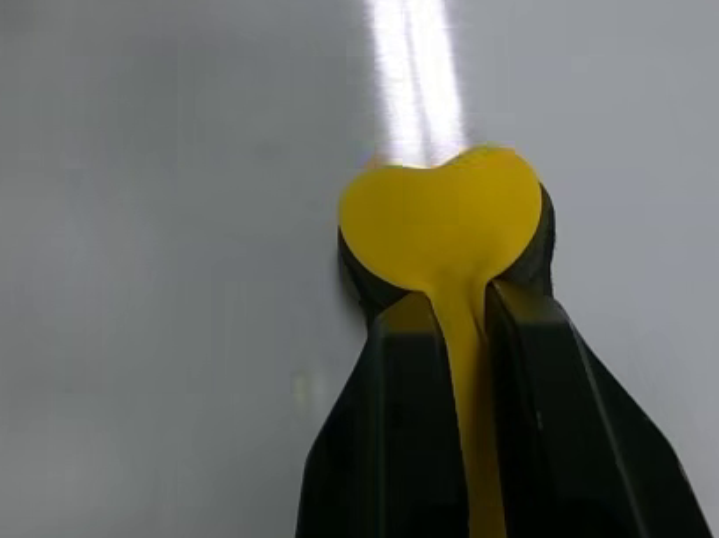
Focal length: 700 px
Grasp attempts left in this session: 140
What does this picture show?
It shows a yellow, roughly heart-shaped thing with dark edges at the tips of two black gripper jaws, above a plain grey surface.
What's the depth of the point @ column 438, row 224 in this frame? Report lengths in centimetres.
10.6
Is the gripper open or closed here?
It looks nearly closed, with only a narrow gap between the jaws.
I want to know how far the point @ column 438, row 224 is from point column 419, row 64. Report lengths in centimetres.
3.6
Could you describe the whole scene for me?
Two dark jaws reach up from the bottom of the view, with a yellow strip between them that widens into a rounded, heart-like shape at the tips. Behind them is a smooth grey surface that is mostly bare. A bright streak of reflected light runs down from the top edge.
Depth of point column 445, row 271 from the viewer? Report lengths in centimetres.
10.2
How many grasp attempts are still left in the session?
140 grasp attempts
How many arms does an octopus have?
An octopus has eight arms.
